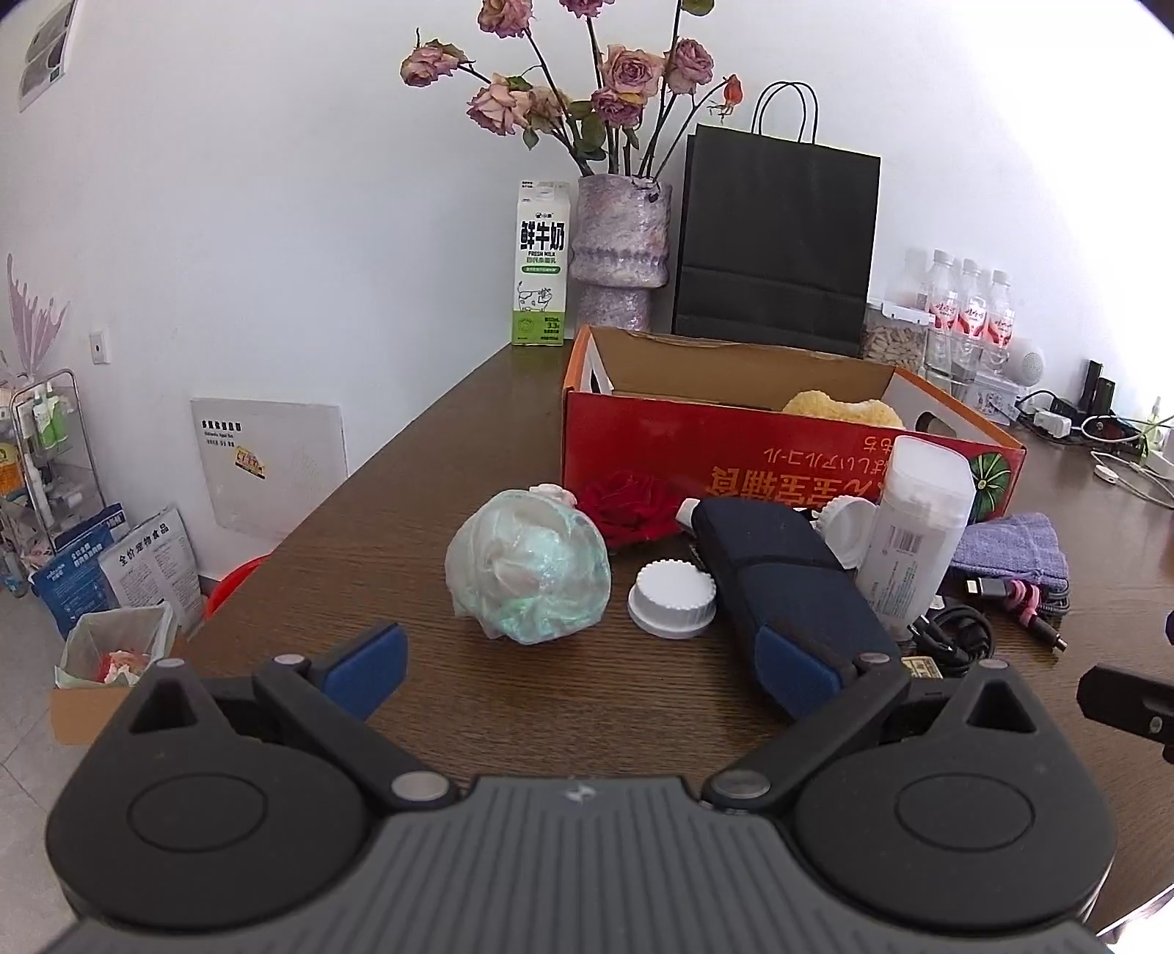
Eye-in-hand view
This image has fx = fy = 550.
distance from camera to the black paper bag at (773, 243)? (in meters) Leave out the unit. 0.626
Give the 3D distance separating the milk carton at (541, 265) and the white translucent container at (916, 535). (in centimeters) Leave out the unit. 61.6
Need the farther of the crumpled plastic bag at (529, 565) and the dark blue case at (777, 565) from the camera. dark blue case
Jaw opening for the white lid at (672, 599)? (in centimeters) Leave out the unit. 3.9
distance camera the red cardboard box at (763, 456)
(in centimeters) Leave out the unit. 30.0
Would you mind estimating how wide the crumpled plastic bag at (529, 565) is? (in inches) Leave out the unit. 2.5
